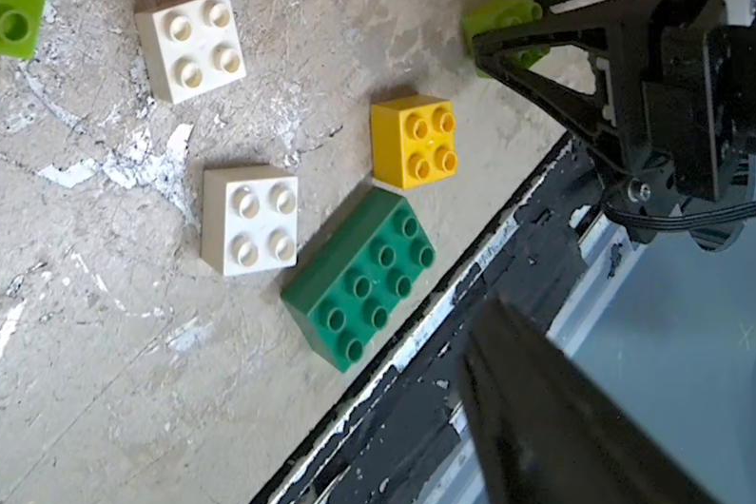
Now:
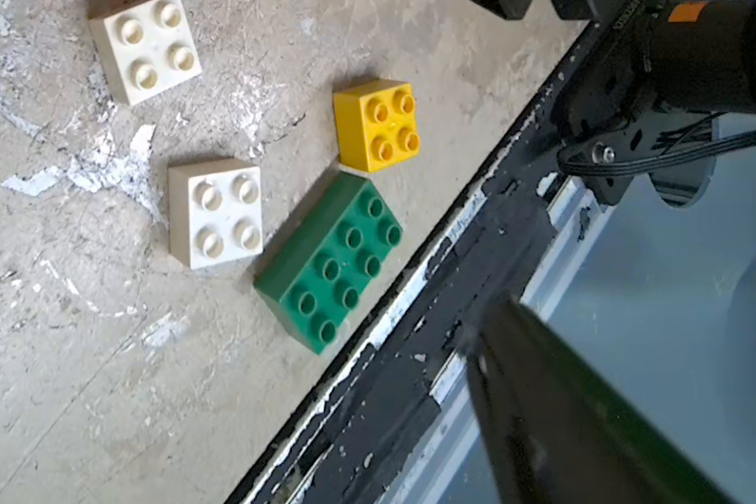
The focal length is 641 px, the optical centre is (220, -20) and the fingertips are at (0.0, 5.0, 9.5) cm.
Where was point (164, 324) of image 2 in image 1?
[190, 329]
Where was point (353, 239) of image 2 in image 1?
[385, 257]
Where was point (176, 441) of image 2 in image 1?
[194, 449]
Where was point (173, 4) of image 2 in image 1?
[222, 3]
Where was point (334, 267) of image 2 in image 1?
[364, 284]
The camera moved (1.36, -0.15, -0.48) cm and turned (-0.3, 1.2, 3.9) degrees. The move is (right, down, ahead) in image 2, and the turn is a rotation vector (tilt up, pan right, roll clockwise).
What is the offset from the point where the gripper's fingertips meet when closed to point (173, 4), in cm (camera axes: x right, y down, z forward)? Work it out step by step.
Same point in image 1: (222, 3)
Lens distortion: small
Corrected for the turn = (222, 3) rotated by (0.3, -1.2, -3.9) degrees = (210, 0)
Shift in x = 210 - 173 = 37 px
Pixels from centre = 210 - 220 = -10 px
Depth = (focal length * move right - pixels from centre * move ahead) / shift = (641 * 1.36 - (-10) * (-0.48)) / 37 = (871.76 - 4.8) / 37 = 866.96 / 37 = 23.4 cm
Right of the camera = (x - centre x) * depth / focal length = (173 - 220) * 23.4 / 641 = -1.7 cm
Down from the camera = (y - centre y) * depth / focal length = (4 - (-20)) * 23.4 / 641 = 0.9 cm
Offset = (right, down, depth) - fingertips = (-1.7, 0.9, 23.4) - (0.0, 5.0, 9.5) = (-1.7, -4.1, 13.9) cm
Would the fingertips close on that exact spot? no
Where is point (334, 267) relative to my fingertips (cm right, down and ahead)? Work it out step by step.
Same point in image 1: (364, 284)
Lens distortion: small
Corrected for the turn = (364, 284) rotated by (0.3, -1.2, -3.9) degrees = (370, 269)
Shift in x = 370 - 334 = 36 px
Pixels from centre = 370 - 220 = 150 px
Depth = (focal length * move right - pixels from centre * move ahead) / shift = (641 * 1.36 - 150 * (-0.48)) / 36 = (871.76 - (-72)) / 36 = 943.76 / 36 = 26.2 cm
Right of the camera ≈ 4.6 cm
Down from the camera ≈ 11.0 cm
Offset = (right, down, depth) - fingertips = (4.6, 11.0, 26.2) - (0.0, 5.0, 9.5) = (4.6, 6.0, 16.7) cm
Would the fingertips close on that exact spot? no
